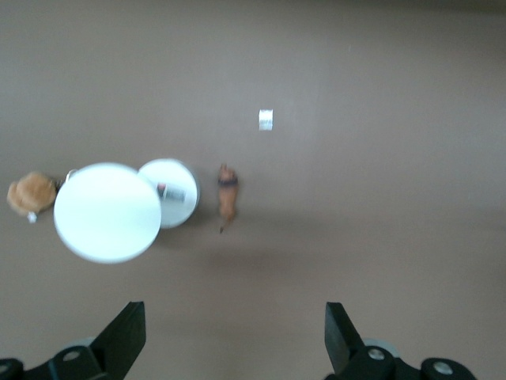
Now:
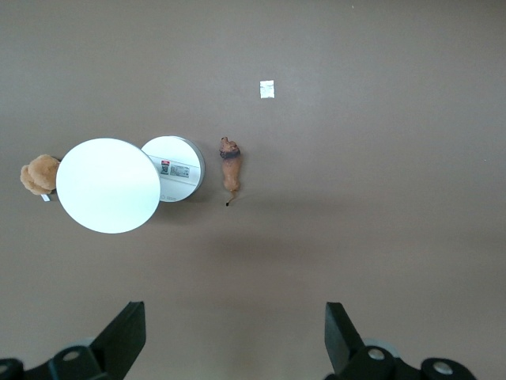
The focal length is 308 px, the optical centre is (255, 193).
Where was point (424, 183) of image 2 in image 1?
[414, 215]
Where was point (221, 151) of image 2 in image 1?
[220, 179]
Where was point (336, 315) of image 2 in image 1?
on the gripper
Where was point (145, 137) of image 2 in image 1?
[141, 159]
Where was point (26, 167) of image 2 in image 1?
[15, 184]
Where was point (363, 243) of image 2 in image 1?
[354, 272]
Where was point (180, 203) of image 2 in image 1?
[175, 228]
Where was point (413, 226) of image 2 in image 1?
[402, 257]
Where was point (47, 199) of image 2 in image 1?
[35, 218]
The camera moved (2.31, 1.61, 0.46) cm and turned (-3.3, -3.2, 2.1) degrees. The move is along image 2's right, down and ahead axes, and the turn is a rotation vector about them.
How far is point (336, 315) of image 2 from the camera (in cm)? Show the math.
Match in image 1: it moves with the camera, so can't triangulate
Depth by eye ~ 13.3 cm
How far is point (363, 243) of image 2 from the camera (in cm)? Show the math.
Match in image 1: (354, 272)
Lens distortion: small
With the camera's turn undone = (354, 272) rotated by (3.3, 3.2, -2.1) degrees = (374, 251)
Disparity in x = 374 - 363 = 11 px
Pixels from centre = 374 - 255 = 119 px
Depth = (focal length * move right - pixels from centre * move ahead) / disparity = (308 * 2.31 - 119 * 0.46) / 11 = (711.48 - 54.74) / 11 = 656.74 / 11 = 59.7 cm
